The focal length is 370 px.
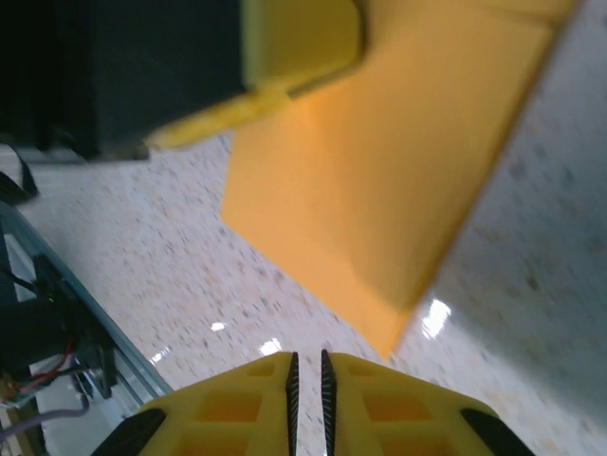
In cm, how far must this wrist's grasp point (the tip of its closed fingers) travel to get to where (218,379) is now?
2.8

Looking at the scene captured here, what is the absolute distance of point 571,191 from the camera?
0.079 meters

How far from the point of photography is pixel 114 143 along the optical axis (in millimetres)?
80

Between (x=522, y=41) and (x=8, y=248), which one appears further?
(x=8, y=248)

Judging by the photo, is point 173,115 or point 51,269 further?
point 51,269

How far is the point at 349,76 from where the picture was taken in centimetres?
11.0

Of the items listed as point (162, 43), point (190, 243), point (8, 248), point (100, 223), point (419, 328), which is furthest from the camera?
point (8, 248)

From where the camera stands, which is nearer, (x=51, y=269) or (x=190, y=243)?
(x=190, y=243)

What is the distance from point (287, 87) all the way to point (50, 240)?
1.348ft

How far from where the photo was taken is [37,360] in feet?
1.146

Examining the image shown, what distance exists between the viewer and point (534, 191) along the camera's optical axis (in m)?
0.084

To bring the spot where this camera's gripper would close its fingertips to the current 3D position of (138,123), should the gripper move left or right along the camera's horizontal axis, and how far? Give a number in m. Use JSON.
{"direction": "left", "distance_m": 0.037}

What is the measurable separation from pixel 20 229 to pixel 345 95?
0.548 m

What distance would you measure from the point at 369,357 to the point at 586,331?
2.54 inches

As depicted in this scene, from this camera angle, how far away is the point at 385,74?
0.336ft

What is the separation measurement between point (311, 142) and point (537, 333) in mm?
85

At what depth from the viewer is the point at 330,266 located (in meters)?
0.131

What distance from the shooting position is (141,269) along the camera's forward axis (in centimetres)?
24.5

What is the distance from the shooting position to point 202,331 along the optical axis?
0.206 metres

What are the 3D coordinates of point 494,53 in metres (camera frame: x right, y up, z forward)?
(0.043, 0.040, 0.084)

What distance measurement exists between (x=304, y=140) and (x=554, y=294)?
3.33 inches

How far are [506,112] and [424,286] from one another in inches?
1.99

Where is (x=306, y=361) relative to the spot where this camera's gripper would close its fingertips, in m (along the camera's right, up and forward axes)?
(-0.001, -0.018, 0.058)

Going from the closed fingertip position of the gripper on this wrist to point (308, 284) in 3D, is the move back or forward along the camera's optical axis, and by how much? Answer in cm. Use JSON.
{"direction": "forward", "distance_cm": 4.7}

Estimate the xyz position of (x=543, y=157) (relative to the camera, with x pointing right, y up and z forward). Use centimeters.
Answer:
(5.3, 1.7, 8.2)

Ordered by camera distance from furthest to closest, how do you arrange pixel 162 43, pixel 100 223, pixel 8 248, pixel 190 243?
pixel 8 248 → pixel 100 223 → pixel 190 243 → pixel 162 43

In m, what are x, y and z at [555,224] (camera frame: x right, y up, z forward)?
(0.056, 0.002, 0.083)
